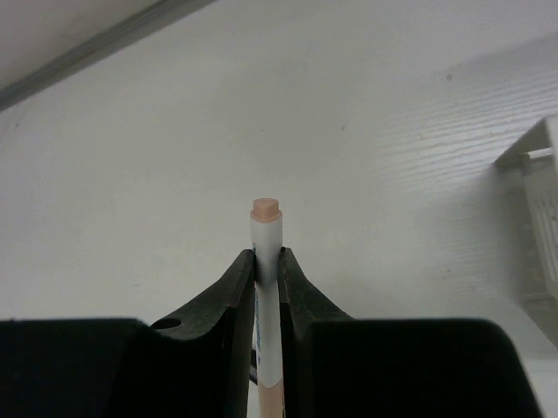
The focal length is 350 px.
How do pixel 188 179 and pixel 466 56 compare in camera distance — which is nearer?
pixel 466 56

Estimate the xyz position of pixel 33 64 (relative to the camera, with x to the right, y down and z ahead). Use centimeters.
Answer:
(-32.4, -19.0, 45.6)

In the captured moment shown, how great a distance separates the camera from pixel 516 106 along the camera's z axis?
237 mm

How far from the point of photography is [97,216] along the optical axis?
409mm

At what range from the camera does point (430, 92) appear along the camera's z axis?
0.260 metres

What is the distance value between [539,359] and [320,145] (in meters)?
0.218

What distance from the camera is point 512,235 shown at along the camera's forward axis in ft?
0.772

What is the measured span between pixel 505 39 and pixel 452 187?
108 millimetres

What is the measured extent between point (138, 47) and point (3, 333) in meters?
0.426

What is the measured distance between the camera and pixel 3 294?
1.592 feet

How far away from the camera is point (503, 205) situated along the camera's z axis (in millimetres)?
238

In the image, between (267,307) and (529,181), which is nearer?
(267,307)

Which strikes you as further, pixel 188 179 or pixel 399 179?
pixel 188 179

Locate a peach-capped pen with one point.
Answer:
(266, 227)

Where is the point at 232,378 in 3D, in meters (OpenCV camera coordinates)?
(-0.010, 0.037, 0.076)

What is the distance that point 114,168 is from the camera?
39.9 centimetres

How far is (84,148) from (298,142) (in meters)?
0.280

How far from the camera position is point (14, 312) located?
473 millimetres
